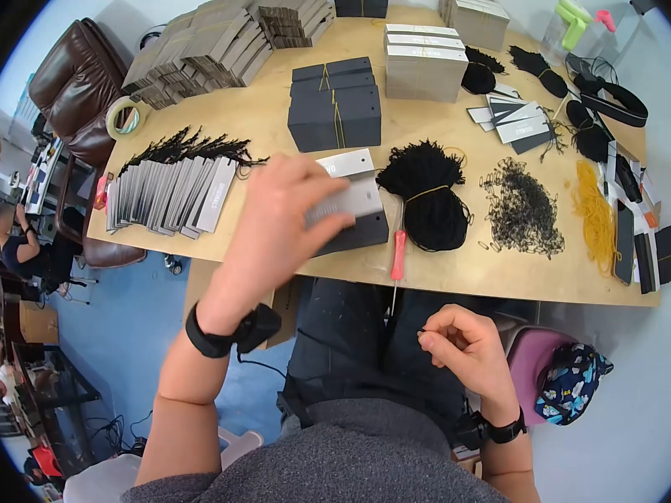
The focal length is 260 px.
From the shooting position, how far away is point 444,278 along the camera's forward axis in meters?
0.315

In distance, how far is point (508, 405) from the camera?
0.669ft

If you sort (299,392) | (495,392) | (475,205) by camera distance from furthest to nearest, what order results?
(299,392), (475,205), (495,392)

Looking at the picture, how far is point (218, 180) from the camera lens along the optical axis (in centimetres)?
37.7

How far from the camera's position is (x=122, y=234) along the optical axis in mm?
411

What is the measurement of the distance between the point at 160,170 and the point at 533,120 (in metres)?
0.698

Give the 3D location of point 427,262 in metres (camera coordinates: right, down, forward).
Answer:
(0.119, 0.014, 0.322)

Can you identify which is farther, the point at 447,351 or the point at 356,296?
the point at 356,296

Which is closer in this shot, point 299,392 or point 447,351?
point 447,351

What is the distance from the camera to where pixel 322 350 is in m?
0.459

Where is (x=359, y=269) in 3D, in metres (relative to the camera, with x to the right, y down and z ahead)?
(0.032, 0.023, 0.333)

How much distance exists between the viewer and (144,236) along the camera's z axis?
404 mm

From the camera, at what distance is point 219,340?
0.211m

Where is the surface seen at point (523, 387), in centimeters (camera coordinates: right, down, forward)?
(49.9, 36.6, 48.2)

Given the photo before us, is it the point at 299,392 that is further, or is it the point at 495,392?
the point at 299,392

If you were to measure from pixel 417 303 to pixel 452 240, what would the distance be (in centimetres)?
26.0

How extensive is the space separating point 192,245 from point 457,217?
40.2cm

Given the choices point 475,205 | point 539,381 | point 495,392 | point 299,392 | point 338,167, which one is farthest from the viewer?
point 539,381

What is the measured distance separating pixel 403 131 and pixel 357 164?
0.149 meters

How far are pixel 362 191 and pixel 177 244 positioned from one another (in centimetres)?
33.5

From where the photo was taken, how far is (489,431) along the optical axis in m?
0.229

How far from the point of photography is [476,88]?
367 mm

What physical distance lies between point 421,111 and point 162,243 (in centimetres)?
50.9
